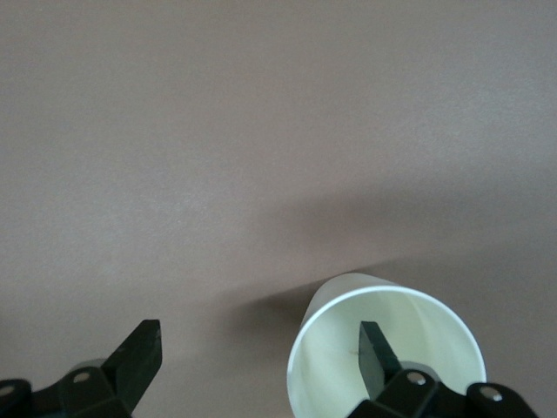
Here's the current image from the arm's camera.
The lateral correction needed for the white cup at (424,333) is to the right.
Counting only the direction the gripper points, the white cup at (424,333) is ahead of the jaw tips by 23mm.
